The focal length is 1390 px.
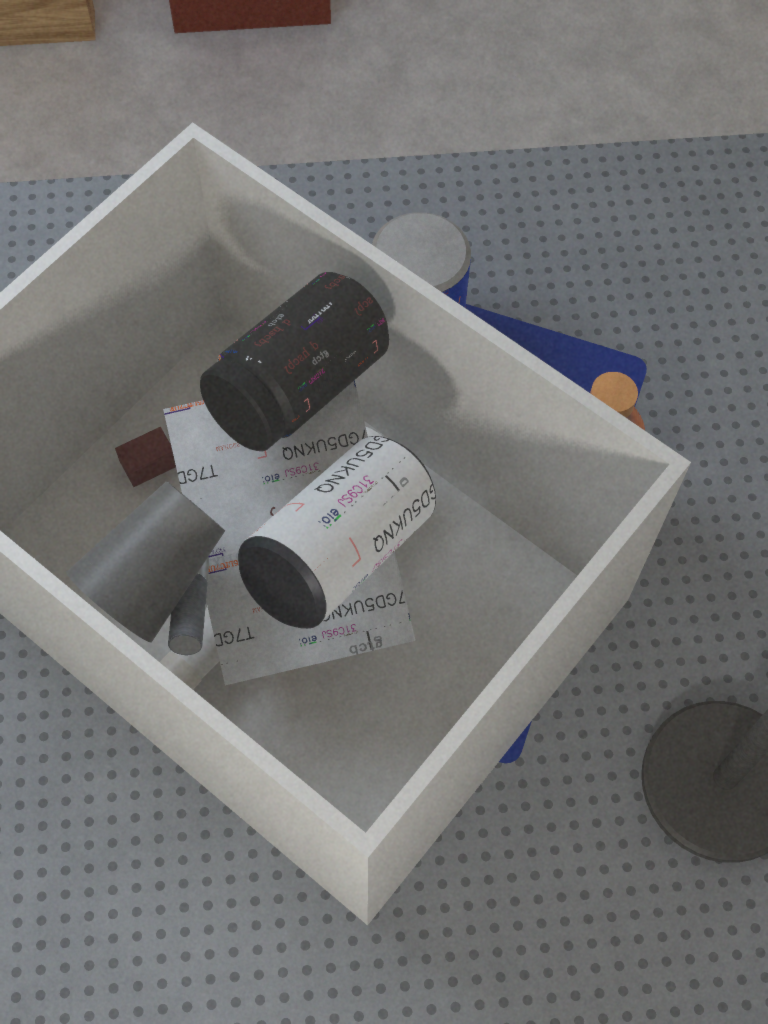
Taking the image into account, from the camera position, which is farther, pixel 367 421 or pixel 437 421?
pixel 367 421

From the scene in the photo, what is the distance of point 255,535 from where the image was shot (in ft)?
2.66

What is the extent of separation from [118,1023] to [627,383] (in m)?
0.53

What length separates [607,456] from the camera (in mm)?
867

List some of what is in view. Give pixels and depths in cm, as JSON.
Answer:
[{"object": "block", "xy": [146, 456], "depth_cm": 103.9}, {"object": "can", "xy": [336, 532], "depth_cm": 81.2}]

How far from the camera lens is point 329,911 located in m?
0.93

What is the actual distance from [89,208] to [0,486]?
295 mm

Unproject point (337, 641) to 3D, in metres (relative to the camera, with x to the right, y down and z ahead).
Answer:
(-0.030, 0.084, 0.907)

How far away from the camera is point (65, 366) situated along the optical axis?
0.97 meters

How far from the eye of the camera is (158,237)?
96.4 cm

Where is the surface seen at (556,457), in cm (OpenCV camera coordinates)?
(11.3, -3.6, 91.3)

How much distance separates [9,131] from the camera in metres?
2.31

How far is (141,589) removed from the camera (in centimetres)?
83.0

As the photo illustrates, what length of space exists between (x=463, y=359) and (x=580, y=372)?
231 millimetres

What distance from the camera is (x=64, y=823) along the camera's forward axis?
94.8 centimetres

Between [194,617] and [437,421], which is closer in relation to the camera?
[194,617]

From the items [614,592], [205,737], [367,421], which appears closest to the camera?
[205,737]

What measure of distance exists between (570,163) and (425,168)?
0.12m
